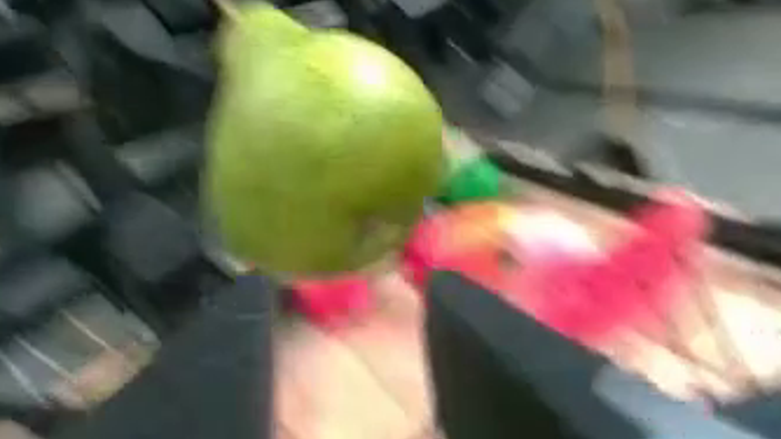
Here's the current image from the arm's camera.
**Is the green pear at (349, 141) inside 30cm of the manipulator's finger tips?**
Yes.

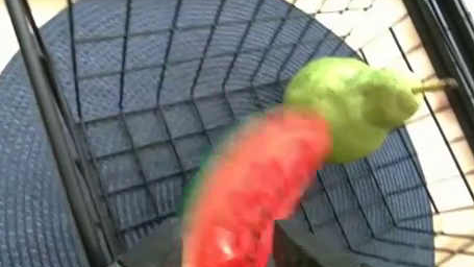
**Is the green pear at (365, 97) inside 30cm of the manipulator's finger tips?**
Yes.

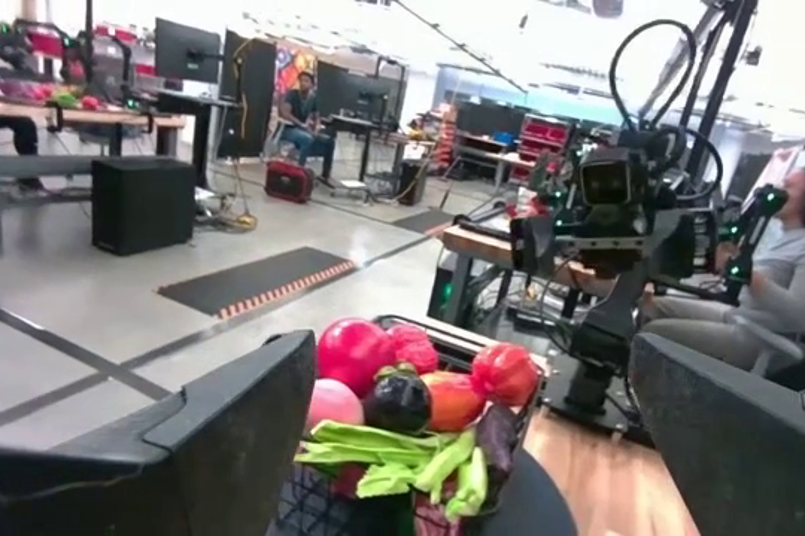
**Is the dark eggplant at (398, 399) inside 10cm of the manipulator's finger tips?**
No.

